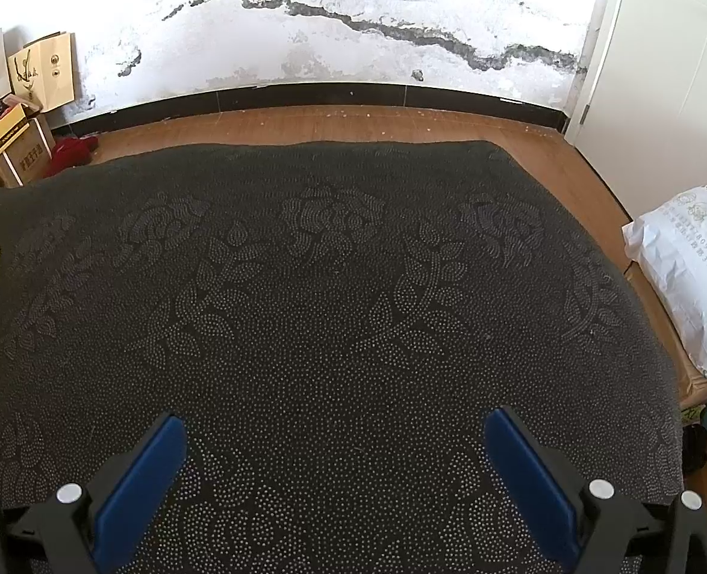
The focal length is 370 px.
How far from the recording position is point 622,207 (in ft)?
3.82

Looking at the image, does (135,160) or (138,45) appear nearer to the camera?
(135,160)

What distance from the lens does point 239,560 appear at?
15.1 cm

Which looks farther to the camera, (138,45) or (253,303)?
(138,45)

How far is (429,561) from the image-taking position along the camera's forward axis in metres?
0.16

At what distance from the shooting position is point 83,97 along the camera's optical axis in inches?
46.42

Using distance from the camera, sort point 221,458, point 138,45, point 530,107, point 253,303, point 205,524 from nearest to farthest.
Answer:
point 205,524 < point 221,458 < point 253,303 < point 138,45 < point 530,107

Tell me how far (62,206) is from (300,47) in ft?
4.06

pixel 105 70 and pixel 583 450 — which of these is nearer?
pixel 583 450

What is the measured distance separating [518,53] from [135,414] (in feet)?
5.67

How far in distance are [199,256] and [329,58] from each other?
1.33m

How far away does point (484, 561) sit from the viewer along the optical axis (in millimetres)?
154

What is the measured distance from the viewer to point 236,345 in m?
0.23

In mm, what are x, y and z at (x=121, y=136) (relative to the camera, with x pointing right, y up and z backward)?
(-1017, 694, -1310)

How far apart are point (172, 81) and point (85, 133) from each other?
1.781ft

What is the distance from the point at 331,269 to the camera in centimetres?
27.9

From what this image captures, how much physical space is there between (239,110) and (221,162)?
4.081ft

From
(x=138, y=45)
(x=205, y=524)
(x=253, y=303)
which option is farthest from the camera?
(x=138, y=45)

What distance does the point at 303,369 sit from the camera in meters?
0.23

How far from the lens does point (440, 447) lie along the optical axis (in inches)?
7.82

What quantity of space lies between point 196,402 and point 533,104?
70.23 inches

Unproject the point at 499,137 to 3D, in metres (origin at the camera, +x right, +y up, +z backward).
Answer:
(0.609, 0.627, -1.363)

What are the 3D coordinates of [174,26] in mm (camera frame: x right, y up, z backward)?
(-678, 1043, -1055)
